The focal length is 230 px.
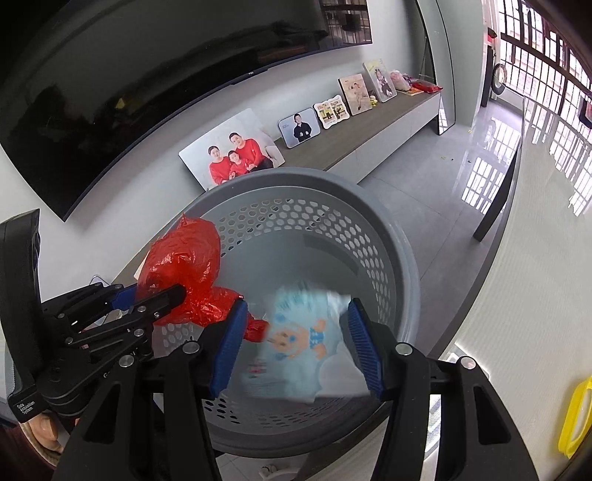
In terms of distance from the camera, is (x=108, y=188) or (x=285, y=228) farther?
(x=108, y=188)

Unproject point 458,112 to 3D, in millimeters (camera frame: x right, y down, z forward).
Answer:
(1409, -1228, 1328)

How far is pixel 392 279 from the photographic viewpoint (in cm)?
16.2

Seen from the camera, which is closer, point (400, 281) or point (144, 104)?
point (400, 281)

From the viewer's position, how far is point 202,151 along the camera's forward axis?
0.627 meters

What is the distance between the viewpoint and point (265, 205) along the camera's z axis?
0.863ft

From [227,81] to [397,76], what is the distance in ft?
3.367

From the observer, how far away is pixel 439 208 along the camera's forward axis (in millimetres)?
993

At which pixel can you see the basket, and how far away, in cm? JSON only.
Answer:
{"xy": [370, 236], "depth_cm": 19.8}

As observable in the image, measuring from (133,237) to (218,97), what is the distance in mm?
576

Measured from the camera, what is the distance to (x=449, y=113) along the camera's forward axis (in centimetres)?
132.1

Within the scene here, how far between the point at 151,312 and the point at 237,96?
78.2 centimetres

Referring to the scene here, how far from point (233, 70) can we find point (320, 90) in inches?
18.57

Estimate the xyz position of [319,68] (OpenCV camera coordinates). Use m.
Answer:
(0.095, -0.801, 0.744)

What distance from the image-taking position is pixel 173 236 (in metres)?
0.172

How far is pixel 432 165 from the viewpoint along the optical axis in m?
1.164

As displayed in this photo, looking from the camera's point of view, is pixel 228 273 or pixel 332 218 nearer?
pixel 332 218

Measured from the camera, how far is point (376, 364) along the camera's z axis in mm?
71
